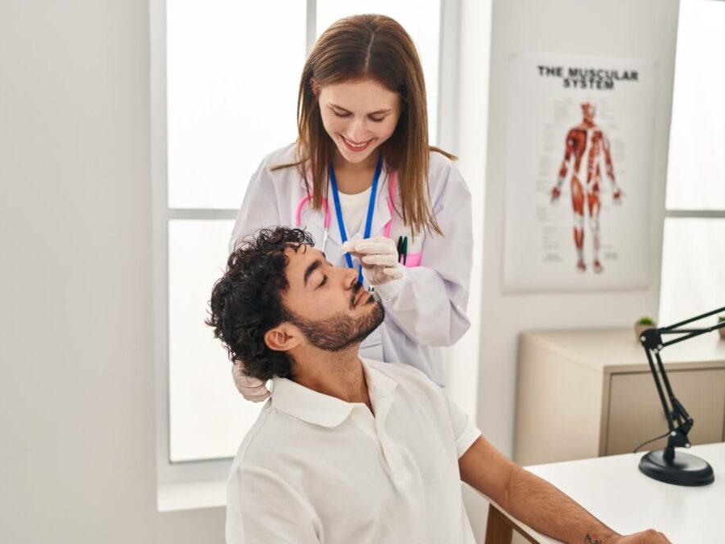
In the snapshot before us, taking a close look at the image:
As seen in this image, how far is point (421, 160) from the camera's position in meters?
1.54

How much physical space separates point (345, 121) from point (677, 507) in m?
1.16

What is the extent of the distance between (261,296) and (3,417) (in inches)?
46.9

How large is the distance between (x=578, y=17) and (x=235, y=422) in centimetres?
189

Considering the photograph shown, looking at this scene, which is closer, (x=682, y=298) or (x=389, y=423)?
(x=389, y=423)

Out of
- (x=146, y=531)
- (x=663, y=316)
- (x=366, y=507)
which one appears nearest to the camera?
(x=366, y=507)

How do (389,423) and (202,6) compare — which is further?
(202,6)

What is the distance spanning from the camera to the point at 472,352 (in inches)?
96.8

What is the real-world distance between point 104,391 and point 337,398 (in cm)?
109

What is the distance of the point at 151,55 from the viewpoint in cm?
215

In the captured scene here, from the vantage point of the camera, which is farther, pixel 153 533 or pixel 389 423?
pixel 153 533

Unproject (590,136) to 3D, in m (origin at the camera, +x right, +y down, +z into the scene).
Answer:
(0.82, -0.49, 2.45)

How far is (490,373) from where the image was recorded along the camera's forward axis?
2.45 meters

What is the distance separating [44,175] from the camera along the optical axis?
199cm

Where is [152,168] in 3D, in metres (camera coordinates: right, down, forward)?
(-0.67, -0.33, 2.17)

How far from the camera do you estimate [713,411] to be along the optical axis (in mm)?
2177

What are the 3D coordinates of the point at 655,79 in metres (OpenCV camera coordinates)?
(1.08, -0.71, 2.50)

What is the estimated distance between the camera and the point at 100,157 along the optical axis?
2021 mm

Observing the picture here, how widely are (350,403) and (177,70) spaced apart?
4.75 ft

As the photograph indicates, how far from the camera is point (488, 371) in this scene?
2.44 m

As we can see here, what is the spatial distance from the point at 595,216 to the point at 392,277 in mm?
1350

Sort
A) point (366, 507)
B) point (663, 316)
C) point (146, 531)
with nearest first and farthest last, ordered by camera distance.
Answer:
point (366, 507), point (146, 531), point (663, 316)

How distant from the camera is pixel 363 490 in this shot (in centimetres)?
125
